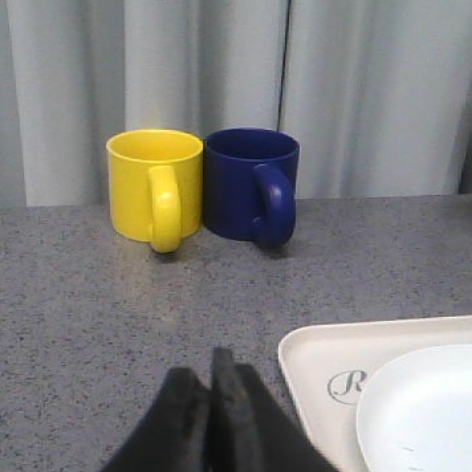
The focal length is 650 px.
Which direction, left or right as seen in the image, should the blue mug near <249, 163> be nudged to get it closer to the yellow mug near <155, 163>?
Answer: left
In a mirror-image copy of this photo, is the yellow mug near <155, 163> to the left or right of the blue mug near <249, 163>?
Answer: right
